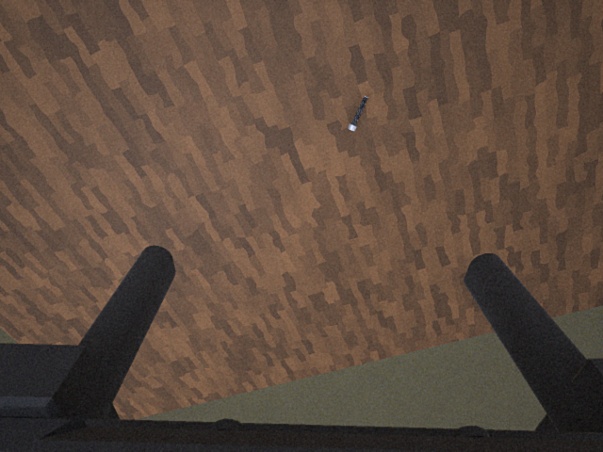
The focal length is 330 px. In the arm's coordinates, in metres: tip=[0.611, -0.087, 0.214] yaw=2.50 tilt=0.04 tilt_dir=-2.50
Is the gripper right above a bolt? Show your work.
Bolt: at (357, 115)
Spot straight below the gripper: (303, 117)
Offset right in the picture ≈ 0.049 m
Offset up in the picture ≈ 0.003 m
Picture right, in the arm's axes = (cos(yaw), sin(yaw)) = (cos(2.50), sin(2.50)) = (-0.801, 0.598)
Picture up, in the arm's axes = (-sin(yaw), cos(yaw)) = (-0.598, -0.801)
Move = offset right * picture right + offset up * picture up = 0.049 * (-0.801, 0.598) + 0.003 * (-0.598, -0.801) = (-0.041, 0.027) m
New position = tip + move = (0.611, -0.087) + (-0.041, 0.027) = (0.570, -0.060) m
Length of the move = sqrt((-0.041)^2 + 0.027^2) = 0.049 m
Lined up (within 0.02 m)? 0.049 >= 0.02, so no
